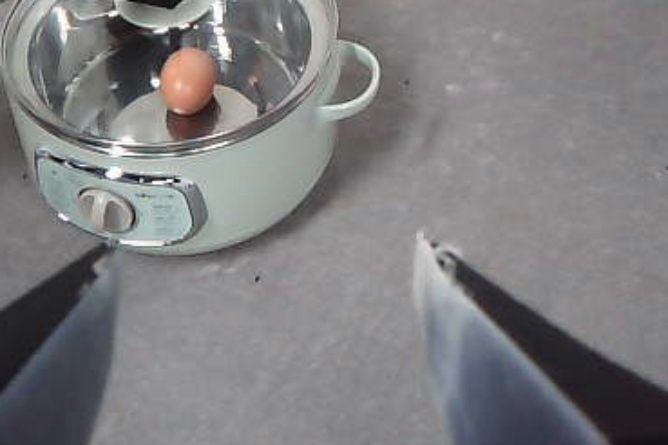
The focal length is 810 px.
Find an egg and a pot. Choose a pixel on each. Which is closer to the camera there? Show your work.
Egg: pixel (190, 76), depth ≈ 62.1 cm
Pot: pixel (230, 190), depth ≈ 54.1 cm
Compare the depths: 54.1 < 62.1
Answer: pot
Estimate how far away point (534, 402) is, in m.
0.091
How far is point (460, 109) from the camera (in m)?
0.701
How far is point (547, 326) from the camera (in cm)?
10.0
